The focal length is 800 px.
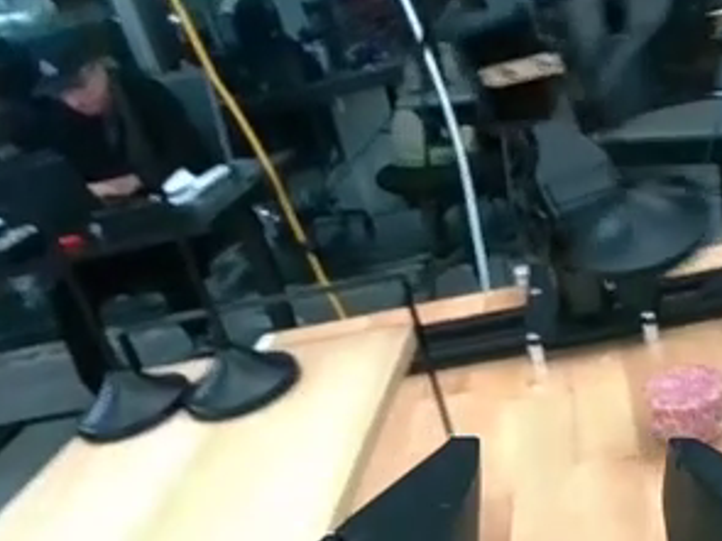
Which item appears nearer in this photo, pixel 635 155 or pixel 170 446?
pixel 170 446

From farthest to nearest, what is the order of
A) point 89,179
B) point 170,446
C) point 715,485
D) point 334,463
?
point 89,179 → point 170,446 → point 334,463 → point 715,485

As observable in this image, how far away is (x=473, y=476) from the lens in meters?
0.090

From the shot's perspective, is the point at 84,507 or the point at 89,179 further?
the point at 89,179

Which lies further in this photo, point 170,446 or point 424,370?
point 424,370

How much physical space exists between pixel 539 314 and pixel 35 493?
468mm

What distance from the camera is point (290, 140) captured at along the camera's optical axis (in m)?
3.681

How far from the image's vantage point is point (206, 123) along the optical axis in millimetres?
2784

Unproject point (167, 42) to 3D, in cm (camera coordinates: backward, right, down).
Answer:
(-347.1, -76.1, -91.5)

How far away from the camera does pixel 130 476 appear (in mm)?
428

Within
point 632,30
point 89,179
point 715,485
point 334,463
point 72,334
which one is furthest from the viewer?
point 72,334

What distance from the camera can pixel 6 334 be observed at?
12.882 ft

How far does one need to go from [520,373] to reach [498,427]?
0.290ft

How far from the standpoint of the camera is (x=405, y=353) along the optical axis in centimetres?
48.2

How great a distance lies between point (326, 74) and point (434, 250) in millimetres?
903

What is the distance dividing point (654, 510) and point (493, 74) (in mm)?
292

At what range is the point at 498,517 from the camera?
20.90 inches

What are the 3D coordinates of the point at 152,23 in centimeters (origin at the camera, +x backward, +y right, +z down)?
(-346.5, -81.5, -98.8)

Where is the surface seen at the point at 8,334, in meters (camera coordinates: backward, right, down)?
(-3.925, -1.586, 0.304)

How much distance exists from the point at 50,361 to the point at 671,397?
3724 mm

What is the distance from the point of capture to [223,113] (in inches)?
111.59

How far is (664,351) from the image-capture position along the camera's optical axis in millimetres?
667

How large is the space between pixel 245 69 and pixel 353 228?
824 millimetres
